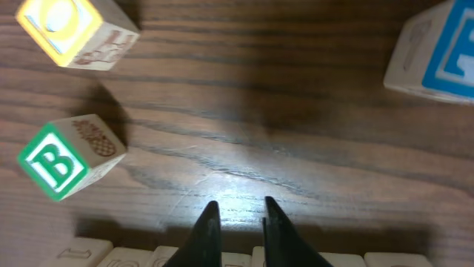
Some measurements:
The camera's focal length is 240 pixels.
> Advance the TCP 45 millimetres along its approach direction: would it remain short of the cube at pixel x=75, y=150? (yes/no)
no
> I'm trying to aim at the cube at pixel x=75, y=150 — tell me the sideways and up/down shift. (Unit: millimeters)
75 millimetres to the left, 17 millimetres up
